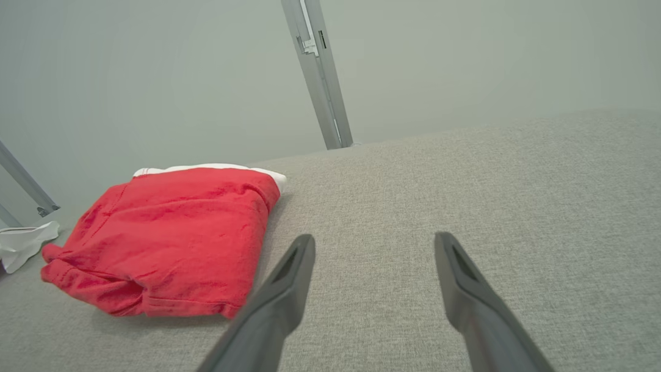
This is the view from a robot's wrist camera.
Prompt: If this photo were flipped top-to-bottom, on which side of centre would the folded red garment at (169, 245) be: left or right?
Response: left

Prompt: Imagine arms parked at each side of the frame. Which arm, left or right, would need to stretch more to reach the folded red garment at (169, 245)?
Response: right

